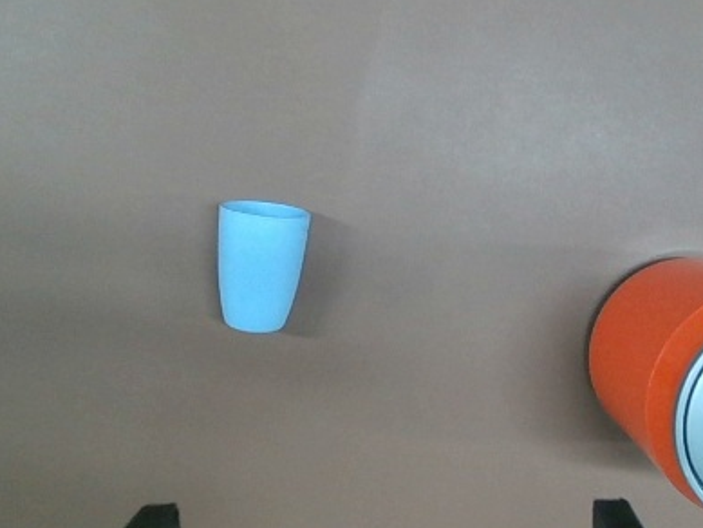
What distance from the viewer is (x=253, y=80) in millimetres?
648

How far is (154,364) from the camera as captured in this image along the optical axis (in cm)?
69.3

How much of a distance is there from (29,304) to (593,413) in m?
0.548

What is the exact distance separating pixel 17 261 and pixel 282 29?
32.8 centimetres

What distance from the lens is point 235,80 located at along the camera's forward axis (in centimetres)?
64.9

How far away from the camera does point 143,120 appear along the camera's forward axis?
0.662 m

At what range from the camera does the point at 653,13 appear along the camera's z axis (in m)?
0.604

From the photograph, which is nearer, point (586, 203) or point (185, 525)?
point (586, 203)

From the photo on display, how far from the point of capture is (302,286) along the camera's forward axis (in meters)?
0.671

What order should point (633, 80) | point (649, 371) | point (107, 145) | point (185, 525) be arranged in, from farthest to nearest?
point (185, 525) → point (107, 145) → point (633, 80) → point (649, 371)

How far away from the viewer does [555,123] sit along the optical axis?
62.7 centimetres

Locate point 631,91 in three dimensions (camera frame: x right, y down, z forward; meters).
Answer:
(0.257, -0.159, 0.615)

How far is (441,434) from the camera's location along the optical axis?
0.678m

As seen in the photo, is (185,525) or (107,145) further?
(185,525)

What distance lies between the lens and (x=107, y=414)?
2.308ft

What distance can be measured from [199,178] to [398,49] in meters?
0.217

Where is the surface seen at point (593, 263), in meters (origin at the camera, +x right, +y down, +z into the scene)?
(0.230, -0.001, 0.641)

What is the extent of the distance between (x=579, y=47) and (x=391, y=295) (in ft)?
0.941

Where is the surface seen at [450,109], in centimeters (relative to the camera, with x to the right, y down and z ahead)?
(9.2, -14.2, 63.4)

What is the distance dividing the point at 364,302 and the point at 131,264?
0.724ft

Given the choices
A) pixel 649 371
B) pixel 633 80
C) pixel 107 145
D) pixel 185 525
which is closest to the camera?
pixel 649 371

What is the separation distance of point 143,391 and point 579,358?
16.52 inches
